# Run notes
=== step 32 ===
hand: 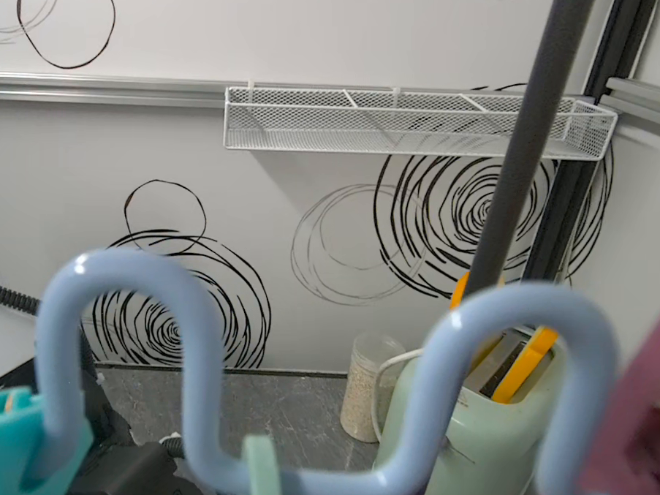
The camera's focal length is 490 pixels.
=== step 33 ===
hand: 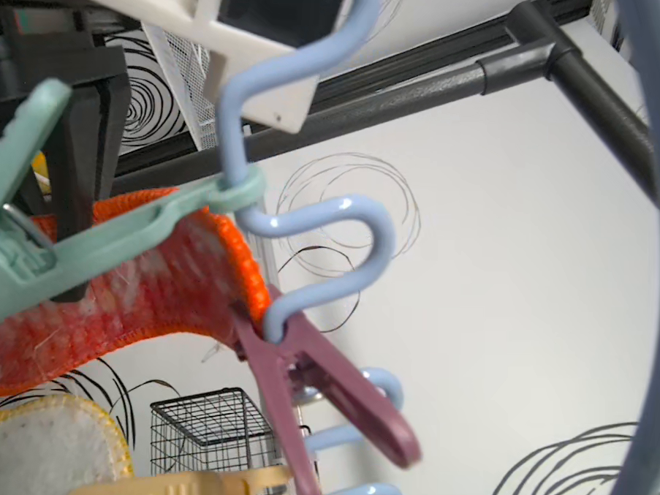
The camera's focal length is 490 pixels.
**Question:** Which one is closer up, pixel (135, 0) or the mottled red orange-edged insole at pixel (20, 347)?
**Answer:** pixel (135, 0)

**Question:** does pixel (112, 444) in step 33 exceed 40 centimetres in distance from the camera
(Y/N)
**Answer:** N

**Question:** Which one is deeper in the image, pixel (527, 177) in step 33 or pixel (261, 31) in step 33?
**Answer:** pixel (527, 177) in step 33

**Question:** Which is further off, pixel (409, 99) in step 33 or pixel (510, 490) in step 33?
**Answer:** pixel (510, 490) in step 33

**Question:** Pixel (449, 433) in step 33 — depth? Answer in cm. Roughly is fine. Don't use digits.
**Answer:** fifty-six centimetres

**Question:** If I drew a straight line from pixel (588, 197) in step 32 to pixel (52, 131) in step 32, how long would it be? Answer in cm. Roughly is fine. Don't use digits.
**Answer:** seventy-four centimetres

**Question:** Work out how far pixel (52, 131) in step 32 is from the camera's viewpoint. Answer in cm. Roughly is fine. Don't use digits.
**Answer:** sixty-one centimetres

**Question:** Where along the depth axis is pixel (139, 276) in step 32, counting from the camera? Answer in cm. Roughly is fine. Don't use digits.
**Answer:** seven centimetres

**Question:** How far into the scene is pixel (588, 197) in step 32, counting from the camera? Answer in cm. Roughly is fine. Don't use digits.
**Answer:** seventy-eight centimetres

